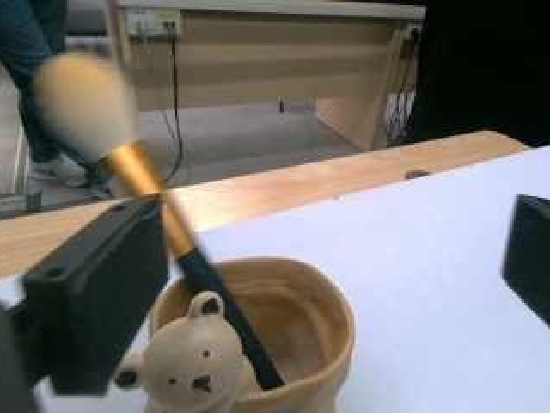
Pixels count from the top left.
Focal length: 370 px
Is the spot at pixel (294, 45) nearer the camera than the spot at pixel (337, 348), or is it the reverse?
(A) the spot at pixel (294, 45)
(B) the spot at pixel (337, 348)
B
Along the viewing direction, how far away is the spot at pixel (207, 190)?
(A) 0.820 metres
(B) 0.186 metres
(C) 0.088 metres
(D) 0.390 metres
D
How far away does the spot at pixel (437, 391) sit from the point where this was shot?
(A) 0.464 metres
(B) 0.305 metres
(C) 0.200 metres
C
